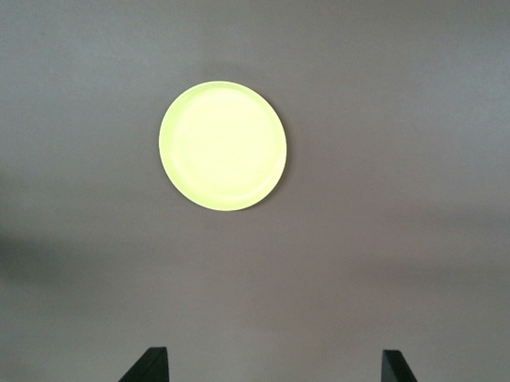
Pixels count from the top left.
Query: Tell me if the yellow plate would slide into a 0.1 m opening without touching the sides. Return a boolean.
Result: False
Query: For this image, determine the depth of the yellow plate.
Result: 0.541 m
